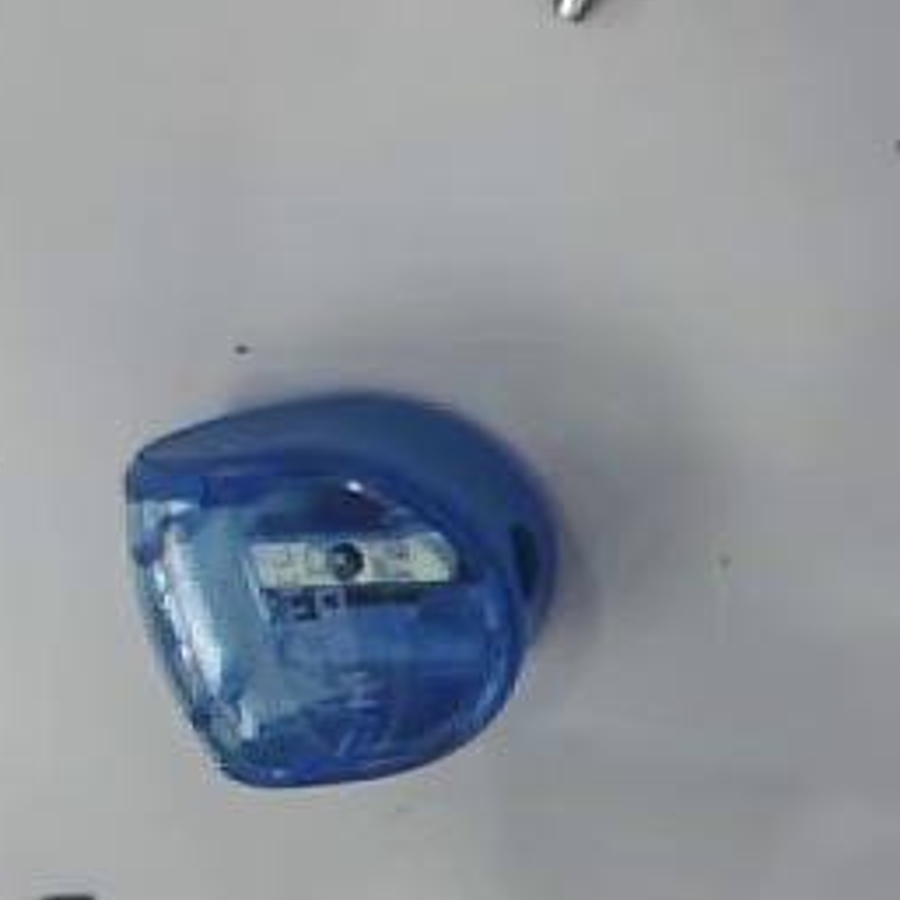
Q: width of the blue pencil sharpener?
A: About 0.041 metres.
Q: Please tell me the depth of the blue pencil sharpener as seen from the camera.
A: About 0.162 metres.
